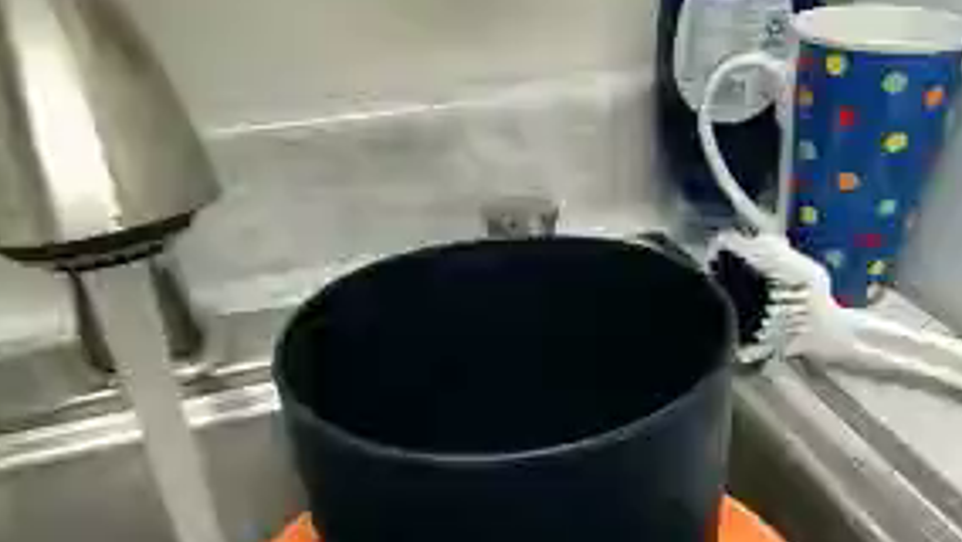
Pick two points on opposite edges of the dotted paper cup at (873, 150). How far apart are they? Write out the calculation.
Real span ≈ 7.4 cm
Endpoints: (792, 122), (933, 171)
Apparent span = √((933 − 792)² + (171 − 122)²) = 149 px
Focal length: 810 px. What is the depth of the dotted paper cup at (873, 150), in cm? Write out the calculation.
Depth = focal length × real span ÷ apparent span = 810 × 7.4 ÷ 149 = 40.2 cm
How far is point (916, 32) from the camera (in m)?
0.405
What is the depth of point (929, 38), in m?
0.398
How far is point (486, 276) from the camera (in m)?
0.174
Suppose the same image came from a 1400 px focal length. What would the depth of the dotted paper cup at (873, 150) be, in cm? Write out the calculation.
Depth = focal length × real span ÷ apparent span = 1400 × 7.4 ÷ 149 = 69.5 cm
